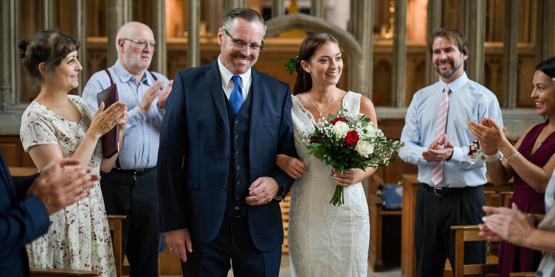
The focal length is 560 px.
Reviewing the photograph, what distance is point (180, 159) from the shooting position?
2389mm

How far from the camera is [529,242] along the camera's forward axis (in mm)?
1853

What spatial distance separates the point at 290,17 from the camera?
20.0ft

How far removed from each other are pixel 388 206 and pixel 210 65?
123 inches

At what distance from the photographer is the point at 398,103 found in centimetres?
626

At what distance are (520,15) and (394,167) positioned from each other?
4245 millimetres

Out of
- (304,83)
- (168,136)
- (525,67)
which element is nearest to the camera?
(168,136)

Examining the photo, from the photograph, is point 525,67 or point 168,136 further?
point 525,67

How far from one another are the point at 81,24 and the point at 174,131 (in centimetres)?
416

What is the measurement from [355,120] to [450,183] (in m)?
0.98

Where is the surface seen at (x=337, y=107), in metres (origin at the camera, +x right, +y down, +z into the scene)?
(0.31, -0.16, 2.86)

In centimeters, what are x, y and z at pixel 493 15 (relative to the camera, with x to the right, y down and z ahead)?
(343, -195, 878)

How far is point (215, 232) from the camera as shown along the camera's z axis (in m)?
2.34

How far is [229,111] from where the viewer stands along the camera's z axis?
2418 millimetres

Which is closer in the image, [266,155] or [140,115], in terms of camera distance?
[266,155]

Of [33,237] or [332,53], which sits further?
[332,53]

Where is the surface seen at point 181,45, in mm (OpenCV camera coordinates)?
(-1317, -1279, 7663)

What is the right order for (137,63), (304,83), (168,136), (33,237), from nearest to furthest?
(33,237) < (168,136) < (304,83) < (137,63)

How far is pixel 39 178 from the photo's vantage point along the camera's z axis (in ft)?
6.01

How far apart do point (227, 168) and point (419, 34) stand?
7.26 m

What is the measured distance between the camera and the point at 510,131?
20.4 ft

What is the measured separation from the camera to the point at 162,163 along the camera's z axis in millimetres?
2354

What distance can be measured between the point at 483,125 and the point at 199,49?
3953 millimetres
